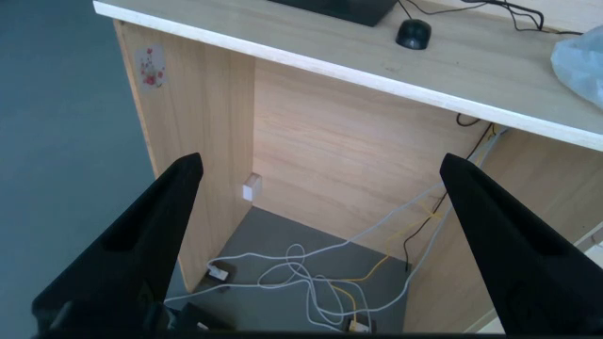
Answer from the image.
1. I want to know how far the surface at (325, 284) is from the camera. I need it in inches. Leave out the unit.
47.1
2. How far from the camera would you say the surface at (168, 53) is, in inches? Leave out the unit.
23.0
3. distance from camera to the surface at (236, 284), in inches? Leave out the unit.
46.3
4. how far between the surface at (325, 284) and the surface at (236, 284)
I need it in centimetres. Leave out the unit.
33.5
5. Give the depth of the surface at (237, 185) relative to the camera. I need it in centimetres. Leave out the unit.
117.7
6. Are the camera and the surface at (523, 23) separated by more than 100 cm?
Nope.
